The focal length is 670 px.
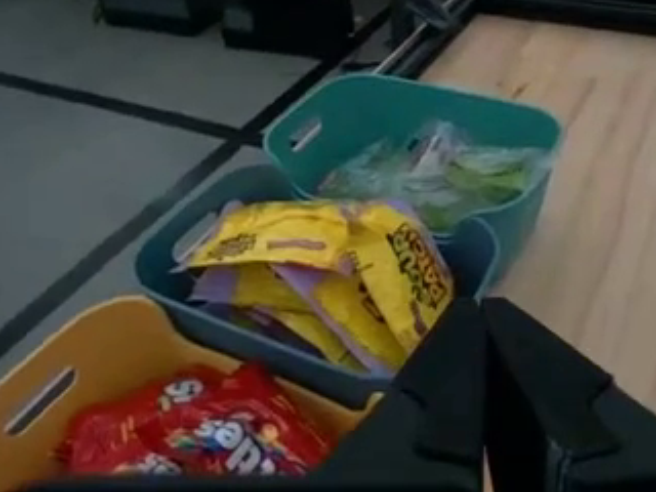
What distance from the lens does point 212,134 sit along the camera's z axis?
211.1 centimetres

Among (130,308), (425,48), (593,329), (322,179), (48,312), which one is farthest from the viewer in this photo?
(48,312)

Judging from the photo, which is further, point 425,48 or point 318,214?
point 425,48

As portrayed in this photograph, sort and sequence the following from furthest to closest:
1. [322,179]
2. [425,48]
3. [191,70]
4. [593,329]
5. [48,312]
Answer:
1. [191,70]
2. [48,312]
3. [425,48]
4. [322,179]
5. [593,329]

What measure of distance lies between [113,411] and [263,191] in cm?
13.6

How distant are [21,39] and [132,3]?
478 millimetres

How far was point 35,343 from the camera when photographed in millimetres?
1531

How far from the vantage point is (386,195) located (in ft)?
1.16

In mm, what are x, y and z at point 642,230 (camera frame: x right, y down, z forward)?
(181, -9, 362)

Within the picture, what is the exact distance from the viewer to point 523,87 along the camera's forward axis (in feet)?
1.64

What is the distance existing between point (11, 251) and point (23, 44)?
1369 mm

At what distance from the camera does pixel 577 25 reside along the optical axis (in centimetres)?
56.6

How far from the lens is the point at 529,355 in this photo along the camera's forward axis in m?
0.08

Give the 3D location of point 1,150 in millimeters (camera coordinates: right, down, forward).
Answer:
(-1004, -300, 2175)

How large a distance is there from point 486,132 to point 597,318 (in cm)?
12.7

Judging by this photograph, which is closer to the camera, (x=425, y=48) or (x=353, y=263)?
(x=353, y=263)

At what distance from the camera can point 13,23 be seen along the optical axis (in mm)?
2978

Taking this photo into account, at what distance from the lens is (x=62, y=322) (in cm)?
156.7

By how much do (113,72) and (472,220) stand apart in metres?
2.45

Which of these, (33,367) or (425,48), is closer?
(33,367)

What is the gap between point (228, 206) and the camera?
0.35m

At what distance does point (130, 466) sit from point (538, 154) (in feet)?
0.74

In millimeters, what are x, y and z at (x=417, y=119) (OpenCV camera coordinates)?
(57, -80, 412)
